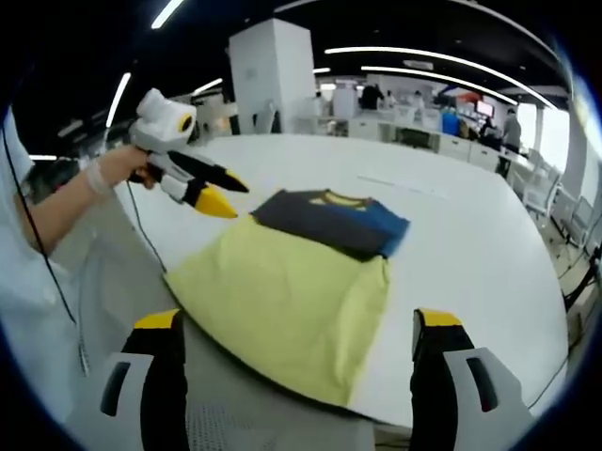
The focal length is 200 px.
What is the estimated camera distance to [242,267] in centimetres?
33.6

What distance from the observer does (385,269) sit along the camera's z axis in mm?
293

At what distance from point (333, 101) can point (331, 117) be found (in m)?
0.242

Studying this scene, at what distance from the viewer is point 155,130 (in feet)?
0.562

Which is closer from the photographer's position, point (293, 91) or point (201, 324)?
point (201, 324)

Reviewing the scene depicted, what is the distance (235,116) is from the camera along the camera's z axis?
322.4 centimetres

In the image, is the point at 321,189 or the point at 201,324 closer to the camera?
the point at 201,324

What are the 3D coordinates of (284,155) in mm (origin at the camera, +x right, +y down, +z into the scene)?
(-61, -334, 895)

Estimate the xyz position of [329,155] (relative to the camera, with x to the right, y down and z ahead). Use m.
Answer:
(0.144, -0.317, 0.844)

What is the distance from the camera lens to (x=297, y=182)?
2.020 feet

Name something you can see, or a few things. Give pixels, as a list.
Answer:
- white table (469, 235)

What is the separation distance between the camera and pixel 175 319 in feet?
0.271

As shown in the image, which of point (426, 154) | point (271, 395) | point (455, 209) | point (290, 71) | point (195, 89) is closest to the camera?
point (271, 395)

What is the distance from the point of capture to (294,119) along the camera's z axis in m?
2.777

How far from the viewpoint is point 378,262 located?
303 millimetres

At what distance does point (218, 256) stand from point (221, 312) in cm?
12.5

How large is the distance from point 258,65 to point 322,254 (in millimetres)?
3258

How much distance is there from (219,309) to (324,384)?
183 millimetres
